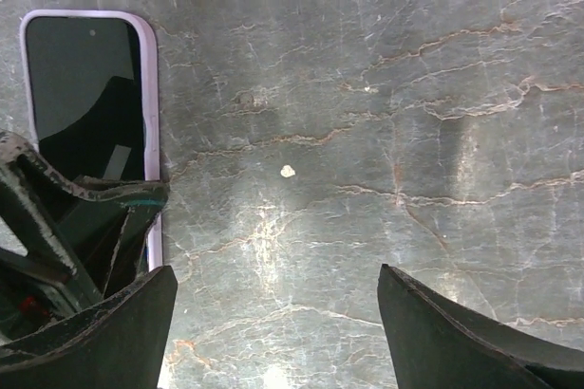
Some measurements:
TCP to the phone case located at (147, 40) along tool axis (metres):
0.125
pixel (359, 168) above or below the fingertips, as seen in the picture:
above
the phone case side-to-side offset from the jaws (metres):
left by 0.065
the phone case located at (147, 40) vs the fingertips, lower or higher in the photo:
higher
